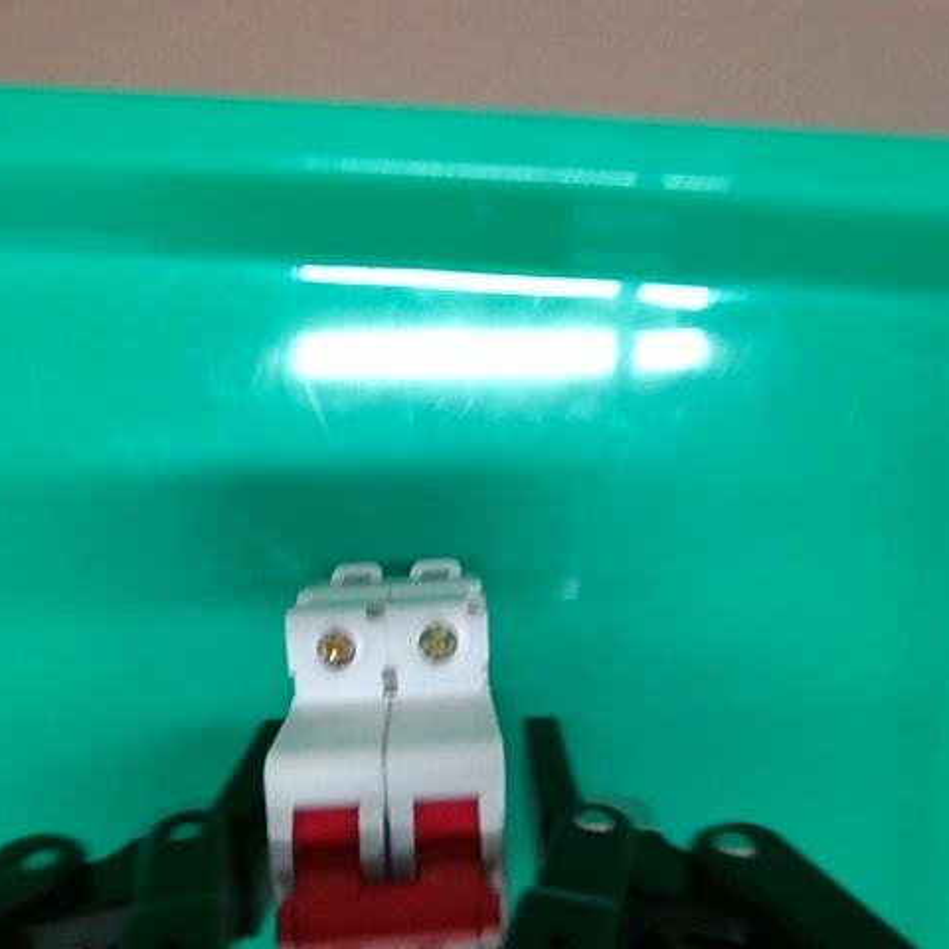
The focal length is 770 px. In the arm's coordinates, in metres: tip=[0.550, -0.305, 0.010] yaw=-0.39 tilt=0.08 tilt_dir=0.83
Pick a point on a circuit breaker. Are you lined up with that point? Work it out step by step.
Circuit breaker: pixel (390, 764)
Where the gripper would land: (409, 756)
Offset right in the image ≈ -0.001 m
Offset up in the image ≈ 0.019 m
Image right, in the arm's axes = (cos(yaw), sin(yaw)) = (cos(-0.39), sin(-0.39)) = (0.925, -0.380)
Image up, in the arm's axes = (-sin(yaw), cos(yaw)) = (0.380, 0.925)
Move = offset right · image right + offset up · image up = -0.001 · (0.925, -0.380) + 0.019 · (0.380, 0.925) = (0.006, 0.018) m
Goal = tip + move = (0.550, -0.305) + (0.006, 0.018) = (0.556, -0.287) m
Distance to move = √(0.006² + 0.018²) = 0.019 m
Lined up (within 0.02 m)? 0.019 < 0.02, so yes
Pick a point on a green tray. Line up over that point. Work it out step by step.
Green tray: pixel (455, 218)
Where the gripper would land: (409, 756)
Offset right in the image ≈ 0.010 m
Offset up in the image ≈ 0.114 m
Image right, in the arm's axes = (cos(yaw), sin(yaw)) = (cos(-0.39), sin(-0.39)) = (0.925, -0.380)
Image up, in the arm's axes = (-sin(yaw), cos(yaw)) = (0.380, 0.925)
Move = offset right · image right + offset up · image up = 0.010 · (0.925, -0.380) + 0.114 · (0.380, 0.925) = (0.053, 0.102) m
Goal = tip + move = (0.550, -0.305) + (0.053, 0.102) = (0.603, -0.203) m
Distance to move = √(0.053² + 0.102²) = 0.115 m
Lined up before moving (within 0.02 m)? 0.115 ≥ 0.02, so no
